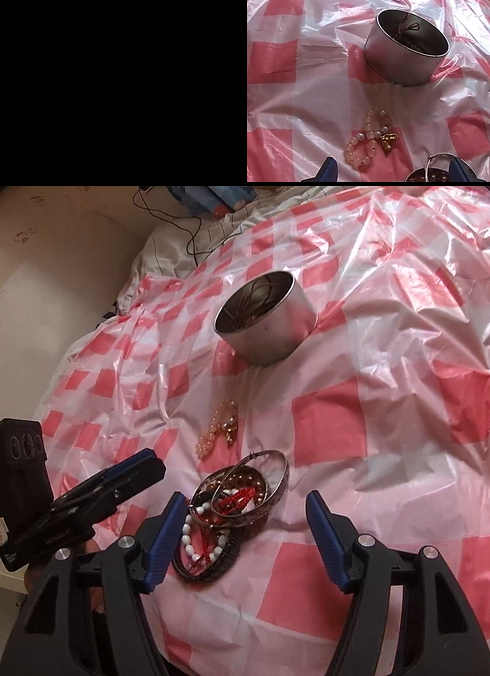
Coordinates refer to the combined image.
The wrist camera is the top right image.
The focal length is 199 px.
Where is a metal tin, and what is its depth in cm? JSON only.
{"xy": [406, 54], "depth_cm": 20.4}
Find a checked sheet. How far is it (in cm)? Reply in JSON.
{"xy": [264, 60], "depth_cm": 17.8}
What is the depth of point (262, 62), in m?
0.176
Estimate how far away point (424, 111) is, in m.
0.225
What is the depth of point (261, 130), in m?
0.149
